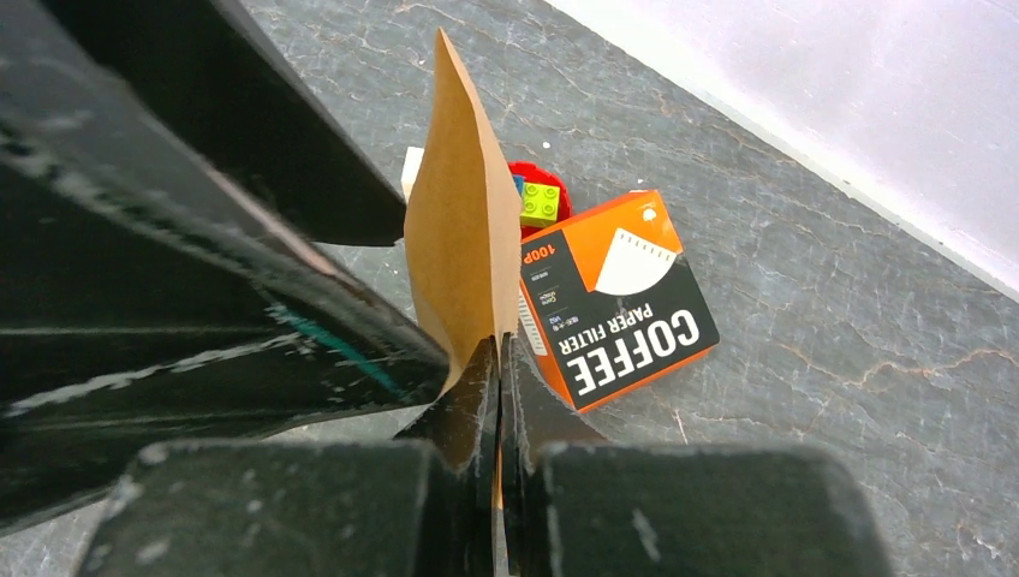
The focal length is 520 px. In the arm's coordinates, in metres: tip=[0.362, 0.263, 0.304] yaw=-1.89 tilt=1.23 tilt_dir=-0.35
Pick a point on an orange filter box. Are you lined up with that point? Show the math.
Orange filter box: pixel (617, 321)
Going straight down, the gripper lands at: (501, 348)
Error right in the picture ~ 0.103 m
Error up in the picture ~ 0.075 m
Picture right, in the arm's axes = (cos(yaw), sin(yaw)) = (cos(-1.89), sin(-1.89)) = (-0.314, -0.949)
Picture up, in the arm's axes = (-sin(yaw), cos(yaw)) = (0.949, -0.314)
Move = error right * picture right + error up * picture up = 0.103 * (-0.314, -0.949) + 0.075 * (0.949, -0.314) = (0.039, -0.121) m
New position = tip + move = (0.362, 0.263) + (0.039, -0.121) = (0.401, 0.142) m
Distance to move = sqrt(0.039**2 + (-0.121)**2) = 0.127 m
Lined up (within 0.02 m)? 0.127 >= 0.02, so no
